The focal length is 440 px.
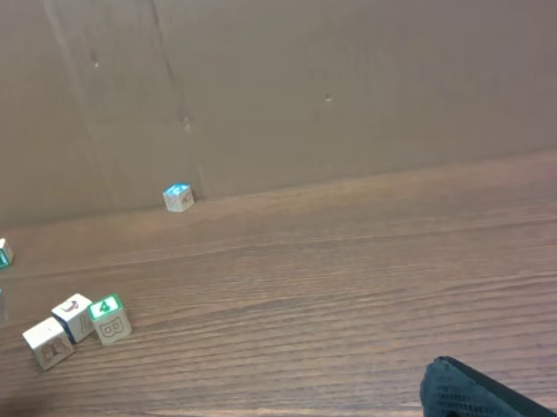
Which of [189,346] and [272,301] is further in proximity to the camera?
[272,301]

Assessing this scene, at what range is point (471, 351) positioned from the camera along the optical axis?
324 mm

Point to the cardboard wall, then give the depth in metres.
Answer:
[326, 70], 0.562 metres

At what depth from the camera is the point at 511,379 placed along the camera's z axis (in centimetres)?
29.9

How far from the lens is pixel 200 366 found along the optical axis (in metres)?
0.344

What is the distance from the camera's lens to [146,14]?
0.537 m

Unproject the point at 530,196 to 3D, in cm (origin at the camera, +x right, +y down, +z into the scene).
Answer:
(26.1, -1.2, 50.2)

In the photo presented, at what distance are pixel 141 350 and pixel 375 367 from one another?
0.635 ft

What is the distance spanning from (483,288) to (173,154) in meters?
0.420

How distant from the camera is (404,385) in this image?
305mm

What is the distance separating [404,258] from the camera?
435mm

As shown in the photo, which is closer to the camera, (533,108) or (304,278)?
(304,278)

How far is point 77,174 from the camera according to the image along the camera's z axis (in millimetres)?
642

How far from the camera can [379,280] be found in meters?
0.411

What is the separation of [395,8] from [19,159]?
0.568m

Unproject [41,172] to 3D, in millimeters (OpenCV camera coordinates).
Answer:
(-373, -58, 645)

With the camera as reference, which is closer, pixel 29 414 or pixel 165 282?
pixel 29 414

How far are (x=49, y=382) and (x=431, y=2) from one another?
1.827ft
